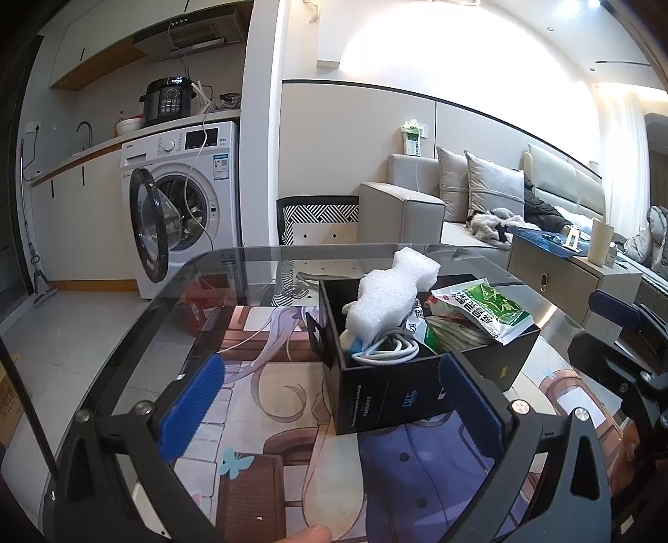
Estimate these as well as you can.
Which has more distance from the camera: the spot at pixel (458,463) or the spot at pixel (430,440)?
The spot at pixel (430,440) is the more distant one.
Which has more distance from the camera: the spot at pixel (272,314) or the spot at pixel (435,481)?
The spot at pixel (272,314) is the more distant one.
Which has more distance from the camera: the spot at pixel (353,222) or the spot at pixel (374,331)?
The spot at pixel (353,222) is the more distant one.
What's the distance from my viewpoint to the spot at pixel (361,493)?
Roughly 4.8 inches from the viewpoint.
